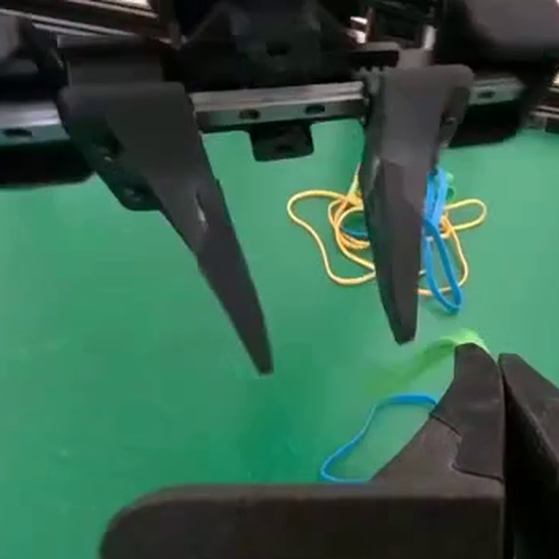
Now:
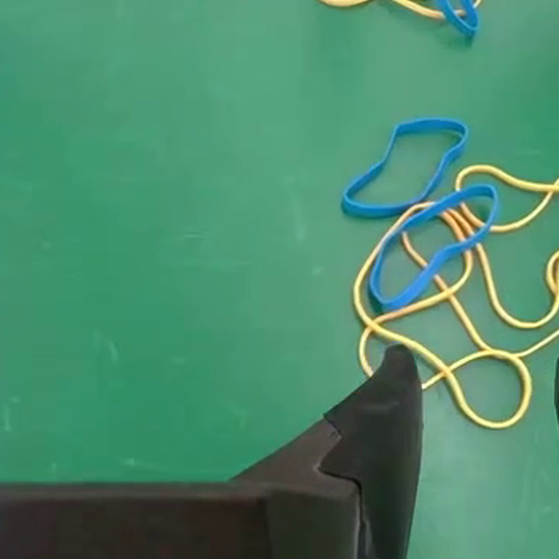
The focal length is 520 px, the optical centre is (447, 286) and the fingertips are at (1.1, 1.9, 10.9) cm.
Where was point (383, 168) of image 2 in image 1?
[359, 442]
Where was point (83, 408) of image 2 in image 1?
out of view
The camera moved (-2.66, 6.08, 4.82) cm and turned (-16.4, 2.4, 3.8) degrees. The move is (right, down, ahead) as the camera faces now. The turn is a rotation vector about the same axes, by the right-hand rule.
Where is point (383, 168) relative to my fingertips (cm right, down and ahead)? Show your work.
In image 1: (359, 442)
Lens distortion: small
Corrected for the turn = (359, 442) rotated by (16.4, -2.4, -3.8) degrees = (346, 295)
Disparity in y = 295 - 168 = 127 px
Pixels from centre = 295 - 286 = 9 px
Depth = (focal length · move down - pixels from centre · move ahead) / disparity = (520 · 6.08 - 9 · 4.82) / 127 = (3161.6 - 43.38) / 127 = 3118.22 / 127 = 24.6 cm
Right of the camera = (x - centre x) · depth / focal length = (383 - 447) · 24.6 / 520 = -3.0 cm
Down from the camera = (y - centre y) · depth / focal length = (168 - 286) · 24.6 / 520 = -5.6 cm
Offset = (right, down, depth) - fingertips = (-3.0, -5.6, 24.6) - (1.1, 1.9, 10.9) = (-4.1, -7.5, 13.7) cm
Between the fingers? no
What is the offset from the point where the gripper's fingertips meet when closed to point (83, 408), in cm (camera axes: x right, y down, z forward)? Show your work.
In image 1: out of view, so can't triangulate
Depth ≈ 17.5 cm
Right of the camera ≈ -12.4 cm
Down from the camera ≈ 4.2 cm
Offset = (right, down, depth) - fingertips = (-12.4, 4.2, 17.5) - (1.1, 1.9, 10.9) = (-13.5, 2.3, 6.6) cm
Between the fingers? no
